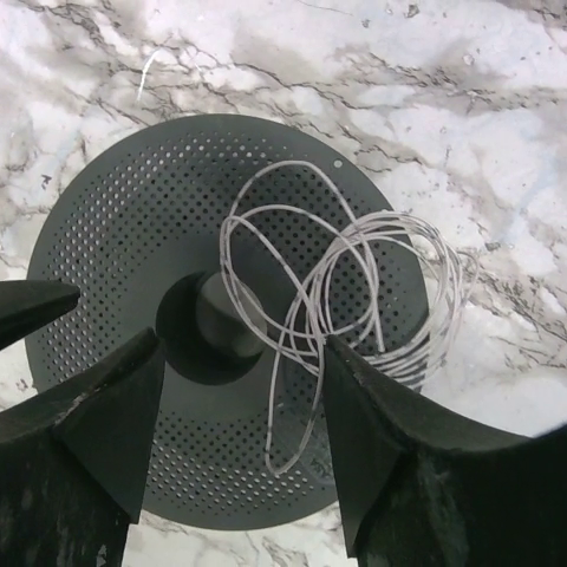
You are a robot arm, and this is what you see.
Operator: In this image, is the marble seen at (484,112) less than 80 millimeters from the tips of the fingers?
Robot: No
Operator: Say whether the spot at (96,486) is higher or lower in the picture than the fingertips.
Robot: Lower
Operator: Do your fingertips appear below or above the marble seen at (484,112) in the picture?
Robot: Below
